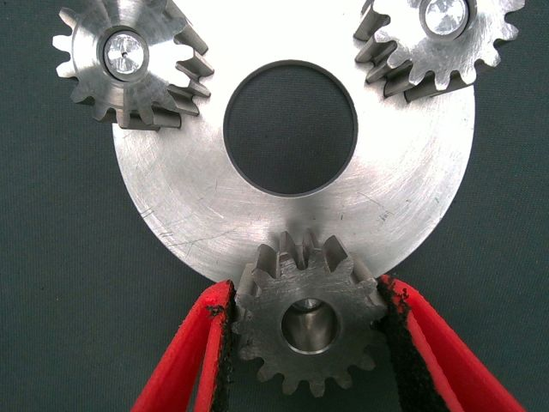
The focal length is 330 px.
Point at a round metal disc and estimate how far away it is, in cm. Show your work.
Location: (395, 189)
Endpoints: (115, 140), (471, 140)
Size in pixels = 471 - 115 = 356 px
Physical size ≈ 13.6 cm
Depth = focal length * physical size / size in pixels = 330 * 13.6 / 356 = 12.6 cm
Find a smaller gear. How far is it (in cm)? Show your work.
Location: (285, 330)
Endpoints: (238, 307), (378, 319)
Size in pixels = sqrt((378 - 238)^2 + (319 - 307)^2) = 141 px
Physical size ≈ 3.7 cm
Depth = focal length * physical size / size in pixels = 330 * 3.7 / 141 = 8.7 cm
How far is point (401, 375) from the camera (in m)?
0.077
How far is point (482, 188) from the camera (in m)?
0.133
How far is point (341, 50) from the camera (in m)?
0.118
